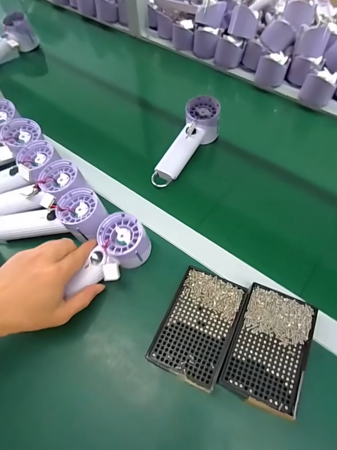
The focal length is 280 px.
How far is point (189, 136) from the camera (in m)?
0.488
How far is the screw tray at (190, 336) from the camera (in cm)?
35.9
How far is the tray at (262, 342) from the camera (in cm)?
34.3
